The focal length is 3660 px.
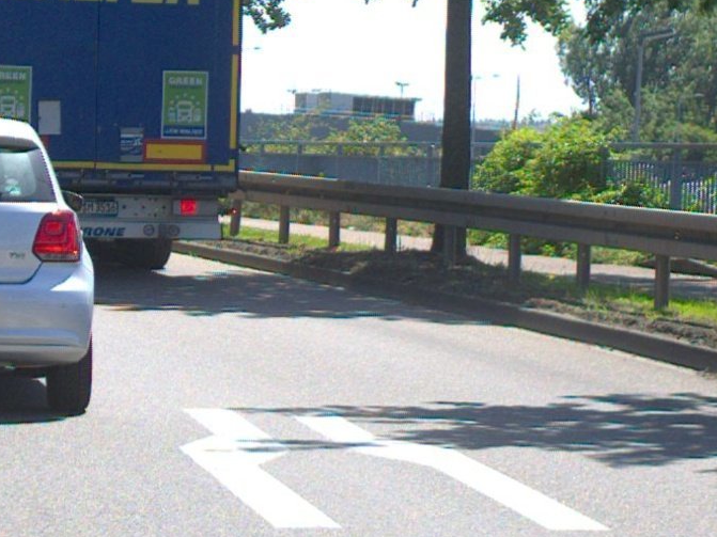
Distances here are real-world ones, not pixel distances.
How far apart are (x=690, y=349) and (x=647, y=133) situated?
1546 cm

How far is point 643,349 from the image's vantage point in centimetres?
2378

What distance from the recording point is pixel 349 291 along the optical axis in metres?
30.7

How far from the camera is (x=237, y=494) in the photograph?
14638mm

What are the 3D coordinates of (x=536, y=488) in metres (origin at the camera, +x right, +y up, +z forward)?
(0.72, -0.88, 14.94)

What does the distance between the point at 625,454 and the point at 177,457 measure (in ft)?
6.98

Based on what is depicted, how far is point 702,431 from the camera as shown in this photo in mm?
17956

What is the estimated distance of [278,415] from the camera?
1809 centimetres

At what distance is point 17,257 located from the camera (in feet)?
55.9

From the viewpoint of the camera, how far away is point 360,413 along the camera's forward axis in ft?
60.2

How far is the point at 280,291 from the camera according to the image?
3024 cm

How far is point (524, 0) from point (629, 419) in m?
17.5

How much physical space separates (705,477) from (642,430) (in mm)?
2364

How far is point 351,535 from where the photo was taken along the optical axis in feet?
43.4

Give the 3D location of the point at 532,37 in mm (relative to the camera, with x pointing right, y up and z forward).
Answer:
(1699, 2245, 35981)

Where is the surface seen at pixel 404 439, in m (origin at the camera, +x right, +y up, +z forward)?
(0.21, -0.79, 17.12)
